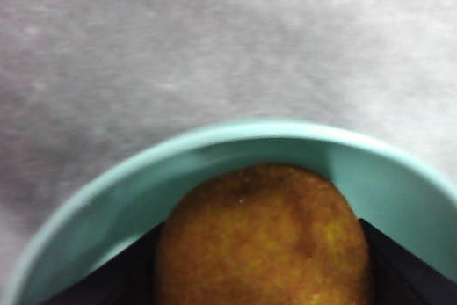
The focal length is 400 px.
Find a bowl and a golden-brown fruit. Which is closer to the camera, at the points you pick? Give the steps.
Bowl: at (399, 193), depth ≈ 14.5 cm
Golden-brown fruit: at (264, 265), depth ≈ 8.3 cm
Comparison: 8.3 < 14.5
Closer: golden-brown fruit
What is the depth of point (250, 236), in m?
0.087
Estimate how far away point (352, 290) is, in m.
0.089
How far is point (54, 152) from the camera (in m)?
0.132
